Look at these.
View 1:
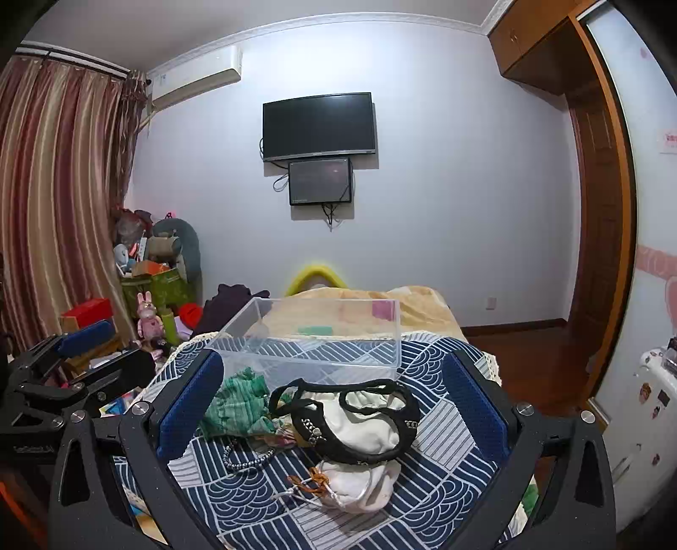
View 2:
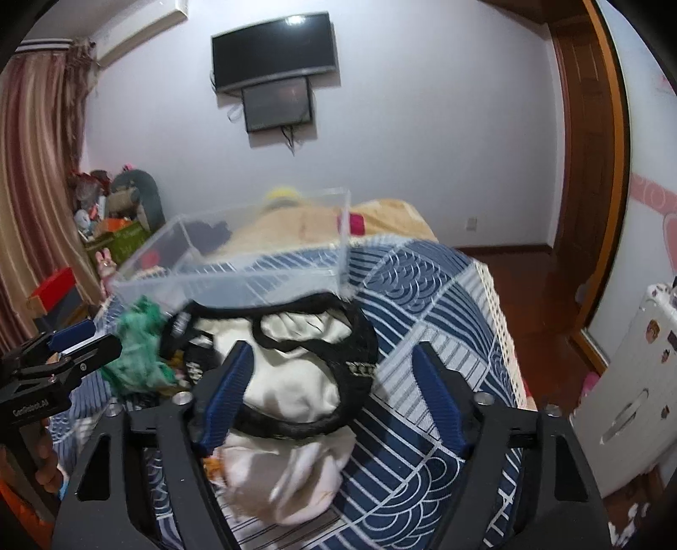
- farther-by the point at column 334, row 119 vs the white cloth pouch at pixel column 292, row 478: 1205mm
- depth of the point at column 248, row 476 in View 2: 97mm
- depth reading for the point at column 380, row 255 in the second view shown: 281mm
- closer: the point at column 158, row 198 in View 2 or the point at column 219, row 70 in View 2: The point at column 219, row 70 in View 2
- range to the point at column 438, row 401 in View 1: 277mm
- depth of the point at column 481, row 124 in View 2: 1251mm
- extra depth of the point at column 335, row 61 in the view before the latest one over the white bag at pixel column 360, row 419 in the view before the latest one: 1104mm
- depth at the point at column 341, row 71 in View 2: 1144mm
